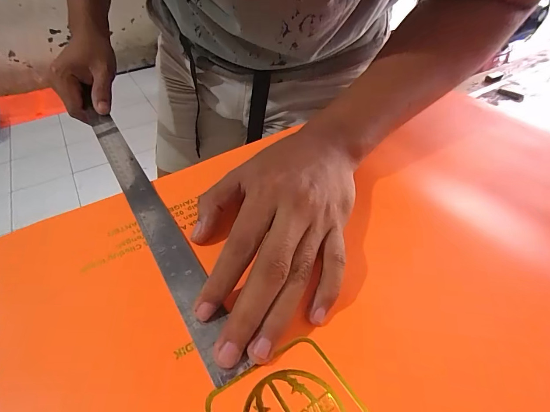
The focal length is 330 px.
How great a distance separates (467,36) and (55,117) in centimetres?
255.3

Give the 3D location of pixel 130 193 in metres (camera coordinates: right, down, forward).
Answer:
(-0.128, -0.011, 0.274)

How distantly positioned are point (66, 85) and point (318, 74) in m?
0.344

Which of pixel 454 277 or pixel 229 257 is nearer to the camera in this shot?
pixel 229 257

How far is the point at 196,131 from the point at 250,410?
481 mm

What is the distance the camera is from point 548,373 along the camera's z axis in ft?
0.649

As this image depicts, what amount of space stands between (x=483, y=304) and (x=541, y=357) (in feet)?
0.133

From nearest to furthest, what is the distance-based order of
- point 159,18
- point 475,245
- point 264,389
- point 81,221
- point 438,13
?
point 264,389, point 81,221, point 475,245, point 438,13, point 159,18

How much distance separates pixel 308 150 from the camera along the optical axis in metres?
0.252

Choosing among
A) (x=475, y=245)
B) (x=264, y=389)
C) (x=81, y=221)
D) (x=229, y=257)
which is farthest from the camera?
(x=475, y=245)

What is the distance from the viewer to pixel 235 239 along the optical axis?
20.0 cm

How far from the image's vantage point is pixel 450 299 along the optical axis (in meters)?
0.248

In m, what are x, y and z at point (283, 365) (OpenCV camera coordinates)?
(0.003, 0.087, 0.187)

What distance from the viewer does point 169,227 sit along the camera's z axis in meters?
0.252

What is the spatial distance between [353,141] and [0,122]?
102.62 inches

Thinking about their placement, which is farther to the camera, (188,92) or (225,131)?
(225,131)

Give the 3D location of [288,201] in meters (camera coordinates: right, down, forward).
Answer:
(0.007, -0.003, 0.209)

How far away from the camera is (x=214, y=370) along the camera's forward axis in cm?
18.0

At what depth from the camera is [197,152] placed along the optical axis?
58.1 centimetres

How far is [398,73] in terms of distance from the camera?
0.310 meters

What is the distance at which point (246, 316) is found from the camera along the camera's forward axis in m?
0.181

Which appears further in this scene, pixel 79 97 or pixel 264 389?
pixel 79 97

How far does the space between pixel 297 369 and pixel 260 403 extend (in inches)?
1.03
